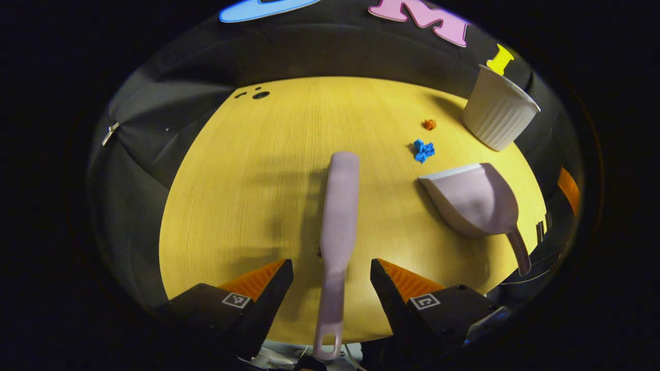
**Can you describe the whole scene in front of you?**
I'm looking through a wide, round view at a light wooden table with a pale purple brush-like tool in the middle, a dustpan and a ribbed pale bin on the right, and small blue and orange scraps near them. Dark material surrounds the table, with colourful letters along the top, and two black and orange gripper fingers reach in from the bottom.

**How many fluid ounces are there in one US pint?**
There are 16 US fluid ounces in one US pint.

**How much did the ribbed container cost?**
I can't tell what it cost just by looking at it.

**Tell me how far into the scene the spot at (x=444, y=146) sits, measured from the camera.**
Depth: 0.293m.

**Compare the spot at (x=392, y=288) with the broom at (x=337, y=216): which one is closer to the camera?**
The closer one is the spot at (x=392, y=288).

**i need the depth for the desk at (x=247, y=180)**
I'd say 0.245m.

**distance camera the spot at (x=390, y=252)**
Roughly 0.195m.

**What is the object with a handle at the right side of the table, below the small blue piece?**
It's a pale purple dustpan.

